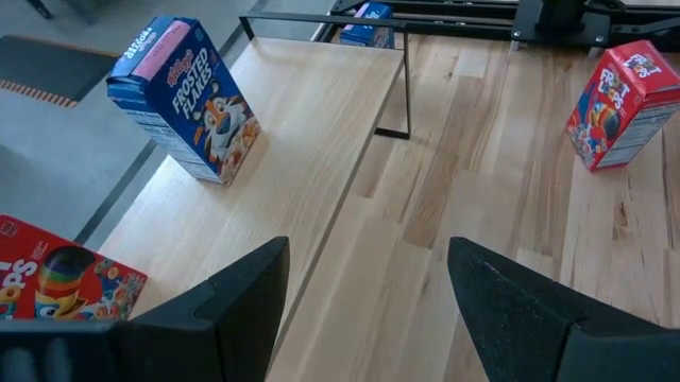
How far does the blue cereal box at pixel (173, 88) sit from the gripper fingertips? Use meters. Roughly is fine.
Looks like 0.20 meters.
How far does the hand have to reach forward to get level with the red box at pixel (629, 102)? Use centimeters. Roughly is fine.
24 centimeters more.
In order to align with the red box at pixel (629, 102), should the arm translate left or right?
I'm going with right.
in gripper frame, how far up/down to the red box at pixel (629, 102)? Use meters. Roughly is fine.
Move the gripper 0.03 meters up.
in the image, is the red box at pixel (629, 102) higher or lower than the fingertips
In the image, the red box at pixel (629, 102) appears higher than the fingertips.
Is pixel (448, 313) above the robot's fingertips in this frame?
No.
